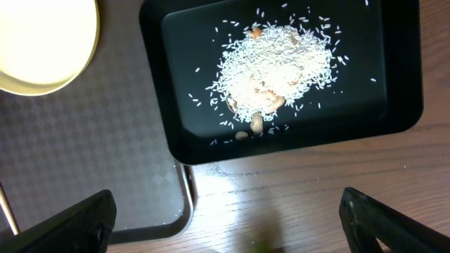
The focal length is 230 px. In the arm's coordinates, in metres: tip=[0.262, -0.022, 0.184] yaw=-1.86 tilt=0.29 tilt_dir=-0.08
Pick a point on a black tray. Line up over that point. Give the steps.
Black tray: pixel (370, 108)
Where the gripper would land: (233, 131)
Gap right in the image: about 0.165 m
Gap up in the image: about 0.030 m
Image right, in the arm's axes = (cos(yaw), sin(yaw)) = (cos(-1.86), sin(-1.86)) = (-0.285, -0.958)
Image up, in the arm's axes = (-sin(yaw), cos(yaw)) = (0.958, -0.285)
Move = gap right * image right + gap up * image up = 0.165 * (-0.285, -0.958) + 0.030 * (0.958, -0.285) = (-0.018, -0.167) m
Target = tip + move = (0.262, -0.022) + (-0.018, -0.167) = (0.244, -0.189) m
Length of the move = sqrt((-0.018)^2 + (-0.167)^2) = 0.168 m
Already lined up (within 0.02 m)? 0.168 >= 0.02, so no
